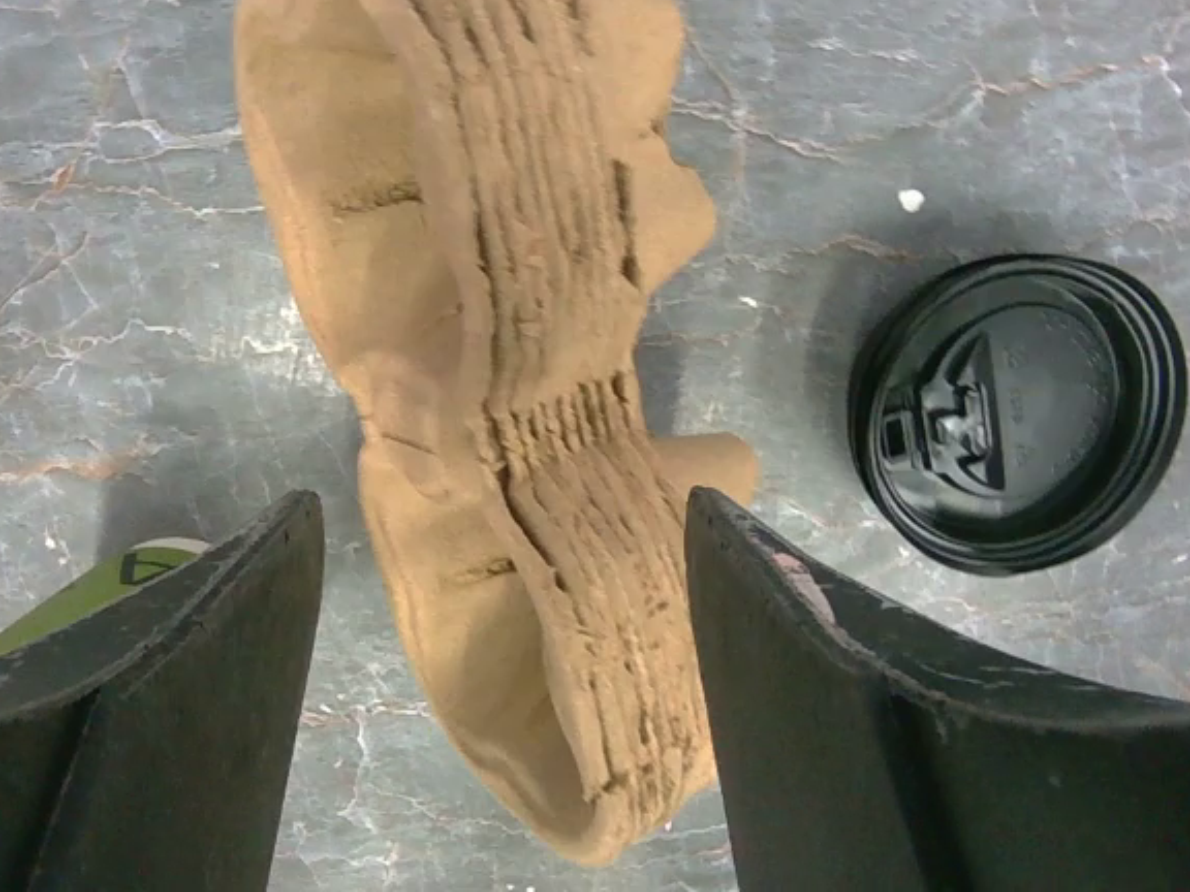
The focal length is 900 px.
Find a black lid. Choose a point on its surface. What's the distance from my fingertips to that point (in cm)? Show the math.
Where the fingertips would meet: pixel (500, 511), depth ~ 14.9 cm
Black lid: pixel (1017, 374), depth ~ 25.8 cm
Ahead = object depth - fingertip depth = 25.8 - 14.9 = 10.9 cm
Right of the fingertips ~ 14.8 cm
Down from the fingertips ~ -2.6 cm
Distance = sqrt(ahead**2 + right**2 + down**2) = sqrt(10.9**2 + 14.8**2 + (-2.6)**2) = 18.6 cm
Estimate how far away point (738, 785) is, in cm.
11.4
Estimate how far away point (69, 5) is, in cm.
24.6
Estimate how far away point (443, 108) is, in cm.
15.6
